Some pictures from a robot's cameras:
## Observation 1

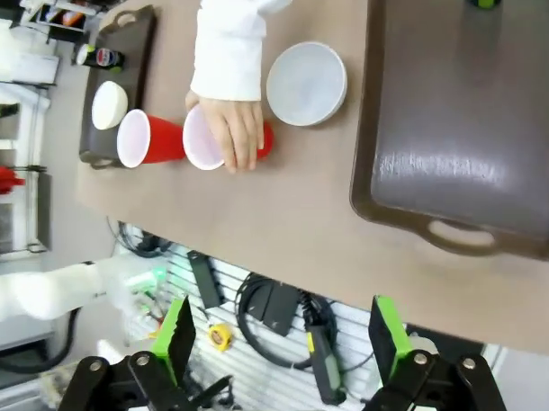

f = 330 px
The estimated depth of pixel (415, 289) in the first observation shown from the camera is 0.381 m.
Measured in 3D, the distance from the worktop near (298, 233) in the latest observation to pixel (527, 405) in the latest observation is 1.262 m.
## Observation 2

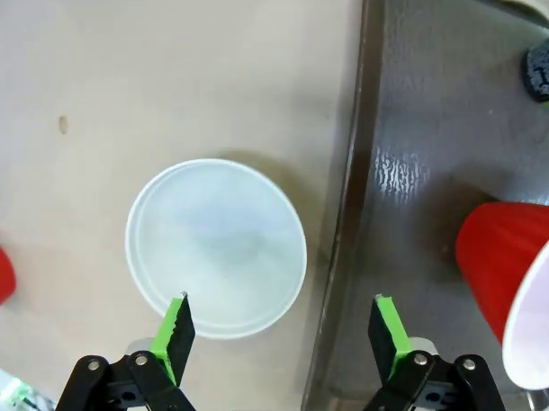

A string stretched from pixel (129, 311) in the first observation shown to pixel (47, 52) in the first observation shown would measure 3.884 m.
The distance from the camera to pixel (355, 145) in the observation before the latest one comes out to 0.417 m.
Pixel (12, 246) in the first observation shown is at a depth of 3.146 m.
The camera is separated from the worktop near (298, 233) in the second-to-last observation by 0.471 m.
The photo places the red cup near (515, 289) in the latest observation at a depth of 0.109 m.
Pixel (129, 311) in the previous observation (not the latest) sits 0.846 m from the camera.
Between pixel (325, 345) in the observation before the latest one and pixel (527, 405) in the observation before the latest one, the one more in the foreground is pixel (325, 345) in the observation before the latest one.
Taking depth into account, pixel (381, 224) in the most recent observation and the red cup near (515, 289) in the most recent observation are 0.113 m apart.
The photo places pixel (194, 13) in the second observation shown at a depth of 0.205 m.
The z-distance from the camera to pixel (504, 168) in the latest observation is 0.197 m.
